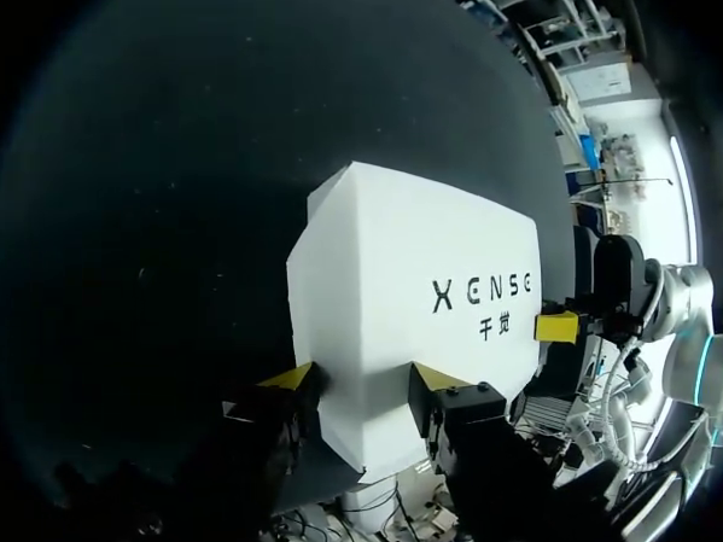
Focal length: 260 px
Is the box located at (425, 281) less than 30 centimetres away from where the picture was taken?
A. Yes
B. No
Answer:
A
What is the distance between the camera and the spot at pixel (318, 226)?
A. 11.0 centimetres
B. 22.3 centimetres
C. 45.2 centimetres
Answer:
A
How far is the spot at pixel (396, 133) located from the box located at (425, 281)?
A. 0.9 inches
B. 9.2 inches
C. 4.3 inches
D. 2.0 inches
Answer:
C
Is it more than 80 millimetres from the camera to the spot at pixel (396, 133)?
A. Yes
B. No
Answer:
A
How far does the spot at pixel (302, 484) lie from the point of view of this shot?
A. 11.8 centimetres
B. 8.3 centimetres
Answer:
A
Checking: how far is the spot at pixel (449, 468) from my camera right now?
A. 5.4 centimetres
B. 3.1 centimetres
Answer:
A
